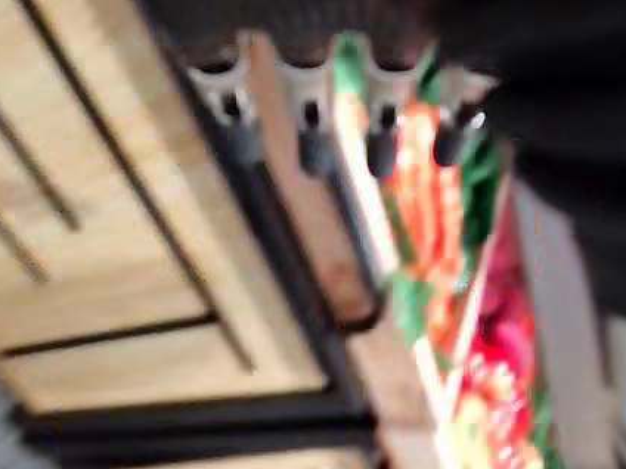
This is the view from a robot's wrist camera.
Prompt: Camera distance of the surface at 541,99? (Unit: m) Return JSON.
Response: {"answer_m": 0.065}

Prompt: Along the viewing direction, how far away is the surface at 217,16? (Unit: m) Return JSON.
Response: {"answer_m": 0.086}

Prompt: Where along the depth axis is the surface at 501,78, counting from the camera? (Unit: m) Return JSON.
Response: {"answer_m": 0.069}

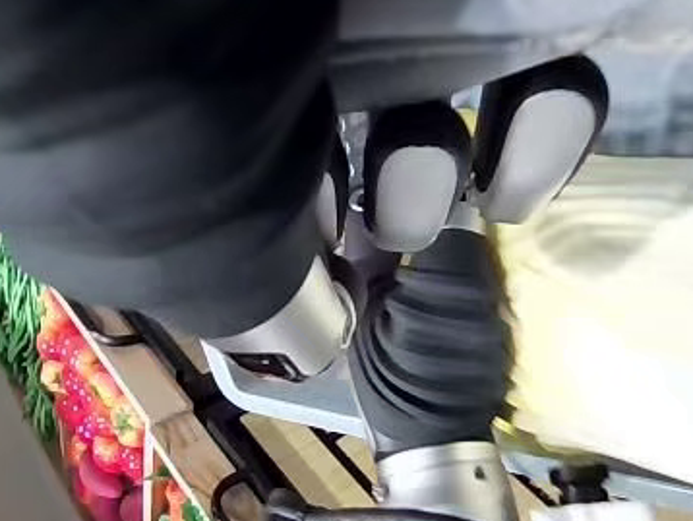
Prompt: Camera distance of the surface at 262,157? (Unit: m) Return JSON.
Response: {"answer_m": 0.066}

Prompt: Along the viewing direction, how far away is the surface at 510,175? (Unit: m) Return JSON.
Response: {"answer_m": 0.112}

Prompt: Where along the depth axis is the surface at 370,22, counting from the camera? (Unit: m) Return JSON.
Response: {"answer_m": 0.070}

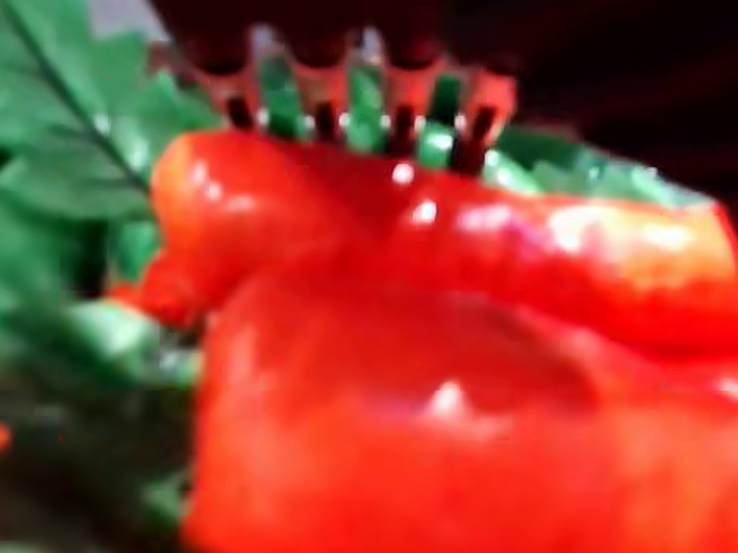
Prompt: Camera distance of the surface at 411,191? (Unit: m) Return JSON.
Response: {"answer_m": 0.088}

Prompt: Along the viewing direction, how far away is the surface at 272,230? (Unit: m) Return JSON.
Response: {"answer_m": 0.081}

Prompt: Where along the depth axis is the surface at 447,331, counting from the camera? (Unit: m) Return JSON.
Response: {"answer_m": 0.072}

